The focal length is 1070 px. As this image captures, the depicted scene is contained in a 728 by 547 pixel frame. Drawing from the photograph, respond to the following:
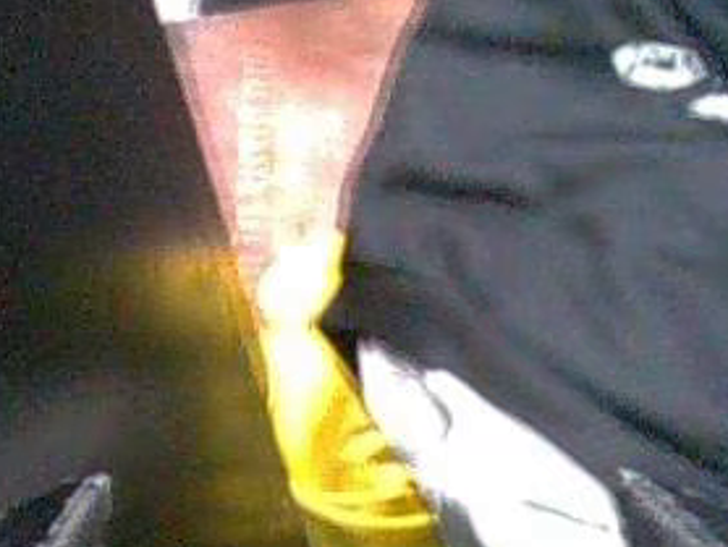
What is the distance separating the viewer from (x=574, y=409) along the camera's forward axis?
241 mm

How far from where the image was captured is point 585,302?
257 millimetres

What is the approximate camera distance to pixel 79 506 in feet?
0.315

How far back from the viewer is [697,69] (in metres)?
0.287

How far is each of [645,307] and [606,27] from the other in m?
0.084

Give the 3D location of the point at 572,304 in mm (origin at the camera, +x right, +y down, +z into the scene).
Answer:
(47, 8, 257)

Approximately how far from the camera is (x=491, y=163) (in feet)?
0.944

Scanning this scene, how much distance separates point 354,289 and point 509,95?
0.065m

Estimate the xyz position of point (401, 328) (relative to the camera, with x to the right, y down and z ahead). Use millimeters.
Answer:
(9, 15, 279)

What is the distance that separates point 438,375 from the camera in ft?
0.853

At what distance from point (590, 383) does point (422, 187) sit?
0.245 feet

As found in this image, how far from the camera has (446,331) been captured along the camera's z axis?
0.863ft

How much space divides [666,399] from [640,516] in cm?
13.6

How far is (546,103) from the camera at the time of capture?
0.962ft

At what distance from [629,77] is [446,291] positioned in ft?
0.244

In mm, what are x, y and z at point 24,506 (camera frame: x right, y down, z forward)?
(-31, 21, 94)

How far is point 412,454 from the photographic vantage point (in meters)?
0.264
